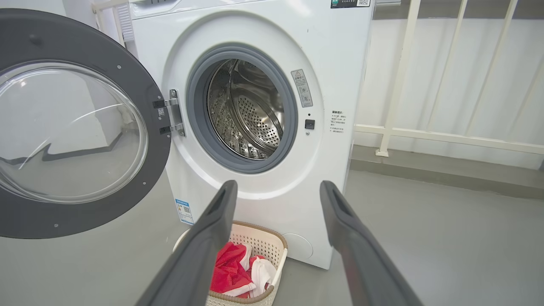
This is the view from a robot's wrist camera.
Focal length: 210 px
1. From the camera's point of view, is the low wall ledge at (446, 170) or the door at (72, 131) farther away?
the low wall ledge
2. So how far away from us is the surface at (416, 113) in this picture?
115.1 cm
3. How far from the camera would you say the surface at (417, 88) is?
110.7 cm
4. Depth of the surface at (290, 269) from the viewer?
63.3 cm
